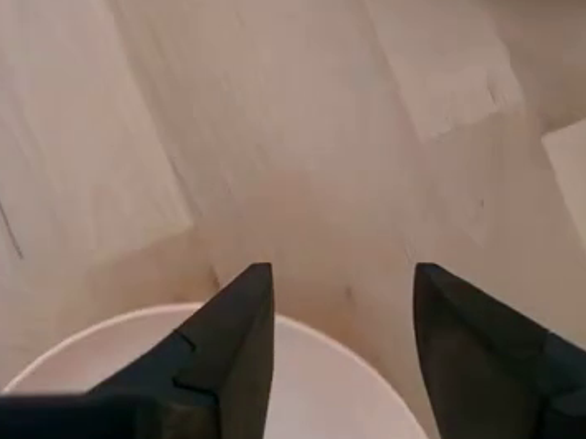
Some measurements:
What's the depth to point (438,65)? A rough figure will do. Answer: 210 mm.
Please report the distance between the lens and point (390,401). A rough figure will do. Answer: 206 mm.
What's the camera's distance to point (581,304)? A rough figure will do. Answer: 211 mm.
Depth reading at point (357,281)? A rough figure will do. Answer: 212 mm.
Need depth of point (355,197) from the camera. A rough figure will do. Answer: 212 mm.
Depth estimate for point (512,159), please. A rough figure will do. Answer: 211 mm.
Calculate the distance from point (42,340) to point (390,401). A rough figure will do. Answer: 139 mm.
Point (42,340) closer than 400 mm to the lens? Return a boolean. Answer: True
